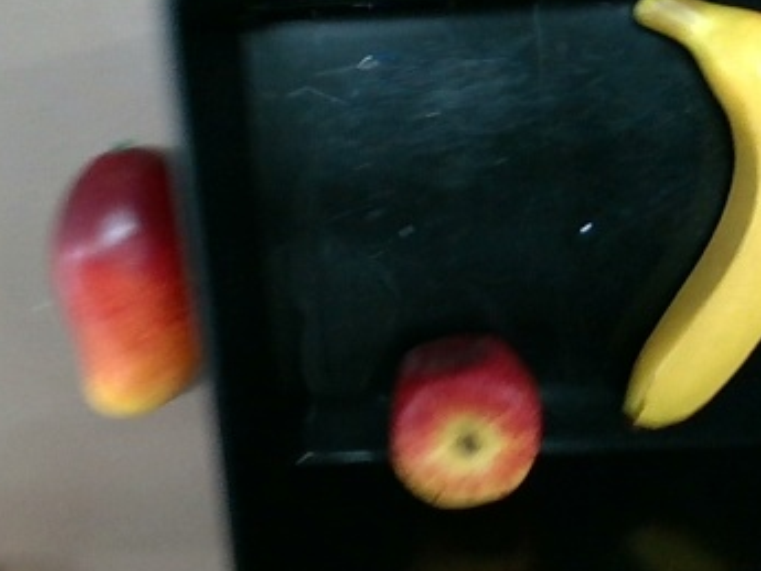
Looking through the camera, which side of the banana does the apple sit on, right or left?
left
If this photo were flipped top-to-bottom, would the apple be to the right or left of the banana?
left
